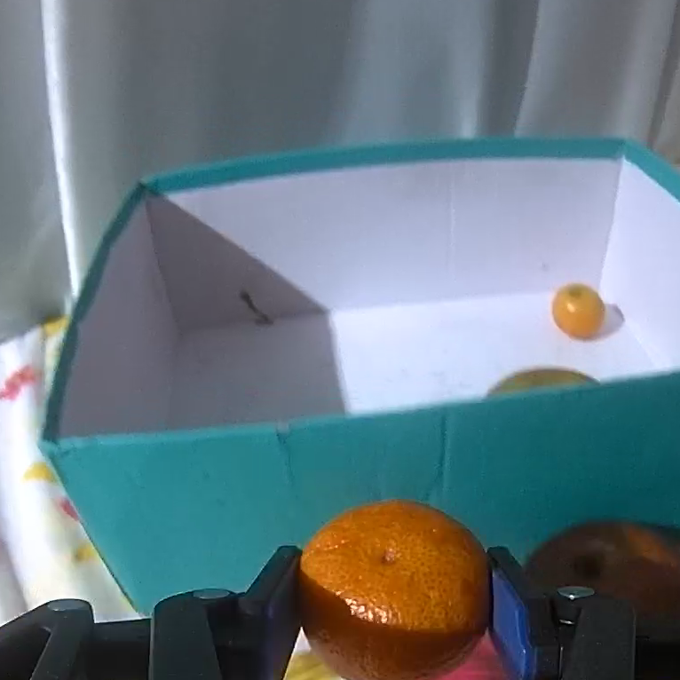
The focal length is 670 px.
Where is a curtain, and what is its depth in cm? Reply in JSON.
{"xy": [209, 38], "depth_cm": 35.1}
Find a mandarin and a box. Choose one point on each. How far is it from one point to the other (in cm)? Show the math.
Mandarin: at (393, 591), depth ≈ 12.0 cm
Box: at (432, 473), depth ≈ 21.2 cm
Difference across the image ≈ 1.8 cm
Depth difference = 21.2 − 12.0 = 9.2 cm
Total distance = √(difference across the image² + depth difference²) = √(1.8² + 9.2²) = 9.4 cm
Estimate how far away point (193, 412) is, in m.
0.349
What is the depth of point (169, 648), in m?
0.083
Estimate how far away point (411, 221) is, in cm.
37.7
